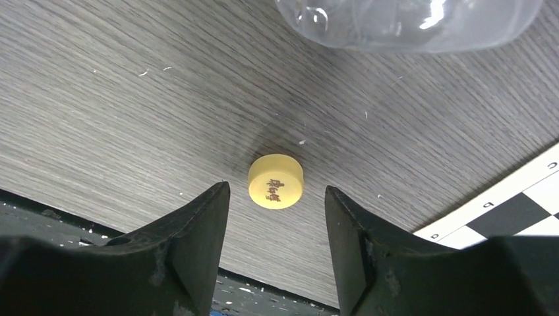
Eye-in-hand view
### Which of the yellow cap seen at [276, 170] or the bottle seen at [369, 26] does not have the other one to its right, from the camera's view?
The bottle

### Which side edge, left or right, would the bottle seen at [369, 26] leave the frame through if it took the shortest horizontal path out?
Right

